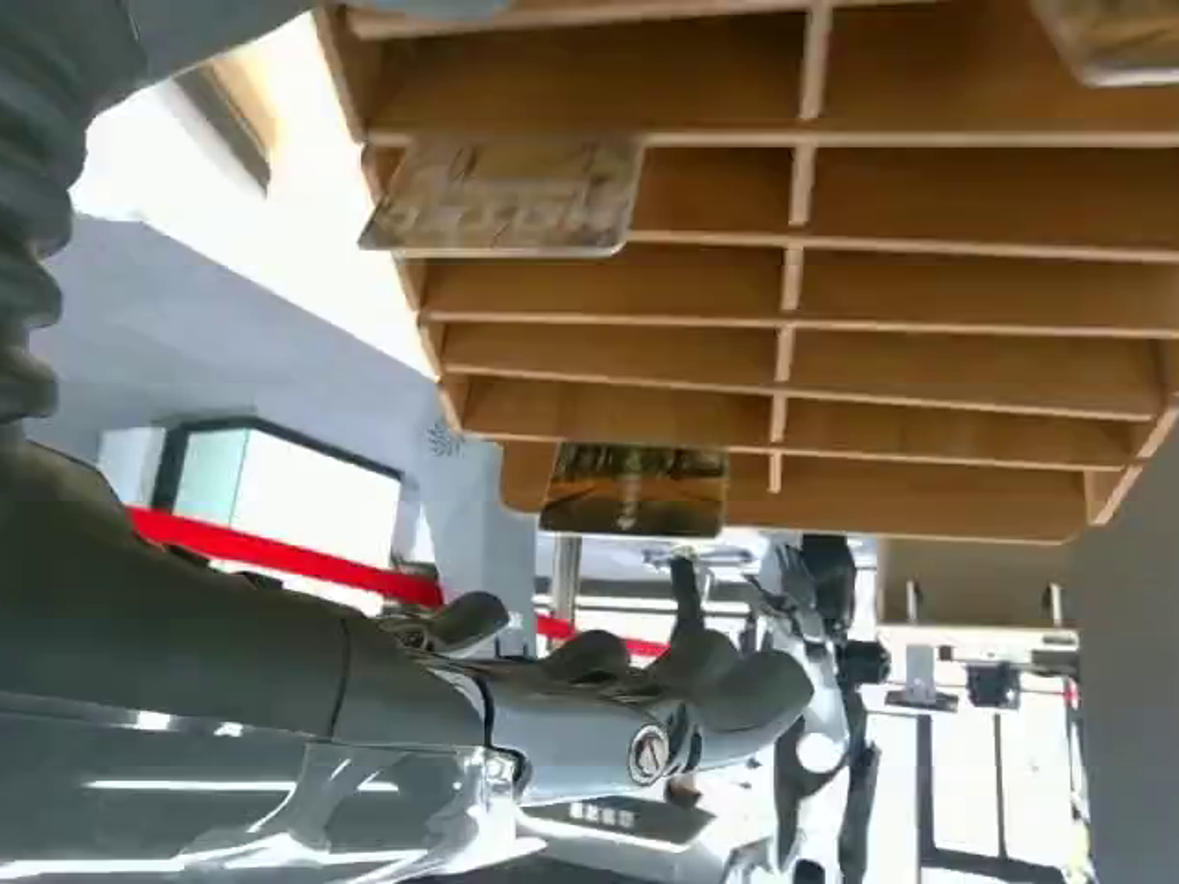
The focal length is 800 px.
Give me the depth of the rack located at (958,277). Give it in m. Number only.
0.208
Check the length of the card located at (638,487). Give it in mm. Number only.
56
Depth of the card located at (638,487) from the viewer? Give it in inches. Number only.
9.8
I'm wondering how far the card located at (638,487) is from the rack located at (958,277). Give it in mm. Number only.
108
